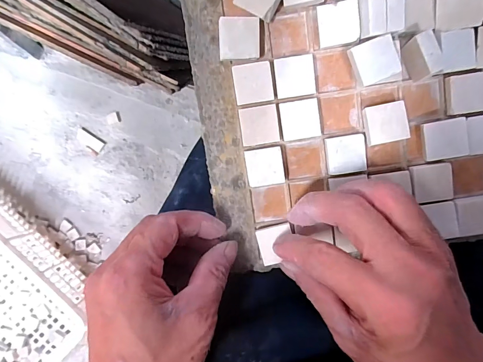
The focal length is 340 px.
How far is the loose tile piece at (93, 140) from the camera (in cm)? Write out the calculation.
Opposite edges: (77, 131), (103, 149)
Physical span: about 7.9 cm
Span in the image = sqrt((103 - 77)^2 + (149 - 131)^2) = 32 px
Depth = focal length * physical span / span in the image = 340 * 7.9 / 32 = 83.9 cm
